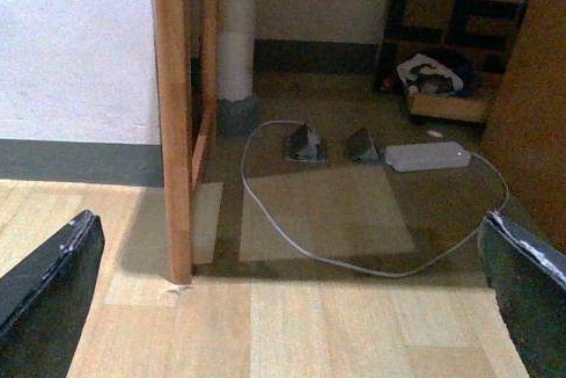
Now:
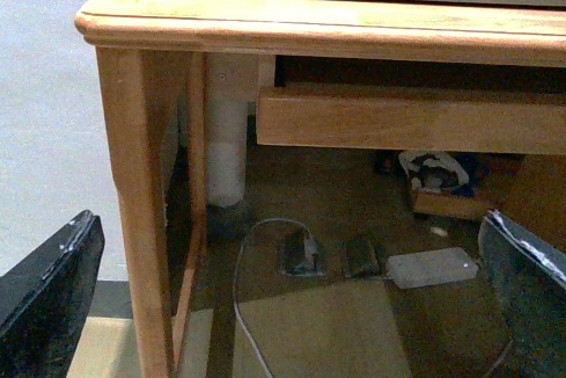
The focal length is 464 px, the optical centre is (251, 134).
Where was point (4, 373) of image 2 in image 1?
on the gripper
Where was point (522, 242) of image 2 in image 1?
on the gripper
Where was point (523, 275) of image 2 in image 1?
on the gripper
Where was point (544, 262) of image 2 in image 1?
on the gripper
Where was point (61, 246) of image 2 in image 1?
on the gripper
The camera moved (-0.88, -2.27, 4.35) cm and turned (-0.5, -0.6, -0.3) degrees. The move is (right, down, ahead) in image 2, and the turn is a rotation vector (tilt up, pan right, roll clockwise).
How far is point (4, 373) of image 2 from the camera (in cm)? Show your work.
Same point in image 1: it moves with the camera, so can't triangulate
Depth ≈ 6.8 cm
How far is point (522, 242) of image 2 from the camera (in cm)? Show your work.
Same point in image 1: it moves with the camera, so can't triangulate
Depth ≈ 8.8 cm
